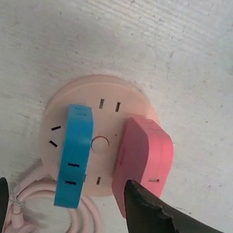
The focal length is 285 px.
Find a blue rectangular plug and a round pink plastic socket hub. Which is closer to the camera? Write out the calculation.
Blue rectangular plug: pixel (73, 154), depth ~ 17.1 cm
Round pink plastic socket hub: pixel (99, 92), depth ~ 21.3 cm
Depths: 17.1 < 21.3
Closer to the camera: blue rectangular plug
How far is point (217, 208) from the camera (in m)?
0.290
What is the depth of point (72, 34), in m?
0.222
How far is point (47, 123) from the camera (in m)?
0.223
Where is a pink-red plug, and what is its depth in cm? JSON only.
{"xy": [144, 160], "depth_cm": 17.5}
